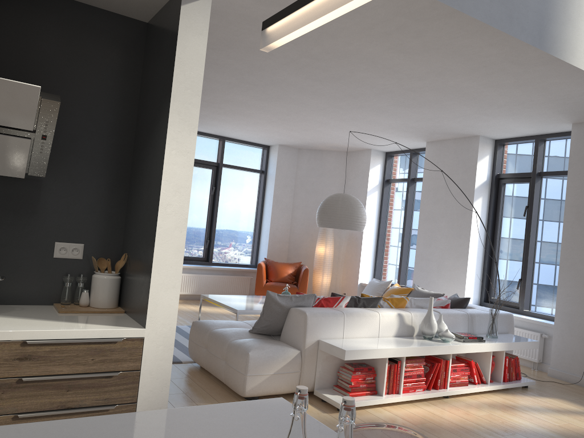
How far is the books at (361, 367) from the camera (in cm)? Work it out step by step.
Opposite edges: (344, 366), (374, 368)
Actual size ~ 25.5 cm
Apparent size = sqrt((374 - 344)**2 + (368 - 366)**2) = 30 px
Focal length ~ 510 px
Depth = focal length * actual size / apparent size = 510 * 25.5 / 30 = 433.5 cm
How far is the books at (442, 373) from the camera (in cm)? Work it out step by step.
Opposite edges: (446, 359), (438, 389)
Actual size ~ 29.1 cm
Apparent size = sqrt((446 - 438)**2 + (389 - 359)**2) = 31 px
Depth = focal length * actual size / apparent size = 510 * 29.1 / 31 = 478.7 cm
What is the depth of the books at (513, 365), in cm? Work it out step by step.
Opposite edges: (509, 353), (509, 381)
Actual size ~ 29.9 cm
Apparent size = 381 - 353 = 28 px
Depth = focal length * actual size / apparent size = 510 * 29.9 / 28 = 544.6 cm
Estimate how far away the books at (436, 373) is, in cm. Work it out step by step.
Opposite edges: (434, 356), (435, 389)
Actual size ~ 31.0 cm
Apparent size = sqrt((435 - 434)**2 + (389 - 356)**2) = 33 px
Depth = focal length * actual size / apparent size = 510 * 31.0 / 33 = 479.1 cm
